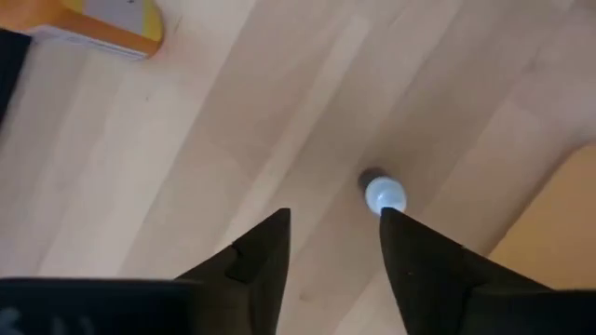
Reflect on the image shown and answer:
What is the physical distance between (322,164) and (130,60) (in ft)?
0.387

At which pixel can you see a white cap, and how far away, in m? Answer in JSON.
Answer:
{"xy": [382, 196], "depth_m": 0.141}

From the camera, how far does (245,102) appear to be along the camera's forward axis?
16.7cm

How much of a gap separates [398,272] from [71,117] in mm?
188

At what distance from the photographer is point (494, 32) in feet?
0.518

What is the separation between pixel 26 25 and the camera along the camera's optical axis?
9.3 cm

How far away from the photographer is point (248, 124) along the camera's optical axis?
0.169 m

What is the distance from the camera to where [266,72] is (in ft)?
0.536

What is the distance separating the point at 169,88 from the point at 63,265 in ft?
0.432

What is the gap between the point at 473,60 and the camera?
0.161 metres

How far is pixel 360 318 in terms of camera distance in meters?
0.193

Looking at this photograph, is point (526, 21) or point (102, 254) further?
point (102, 254)

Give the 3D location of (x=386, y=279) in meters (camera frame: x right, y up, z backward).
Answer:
(0.053, -0.068, -0.187)

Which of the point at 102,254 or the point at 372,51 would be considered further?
the point at 102,254

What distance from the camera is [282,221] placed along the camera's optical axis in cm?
9.5

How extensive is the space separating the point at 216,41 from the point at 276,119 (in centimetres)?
5.2

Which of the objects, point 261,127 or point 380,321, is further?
point 380,321

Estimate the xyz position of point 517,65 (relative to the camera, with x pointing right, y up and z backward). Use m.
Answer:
(0.117, 0.057, -0.161)
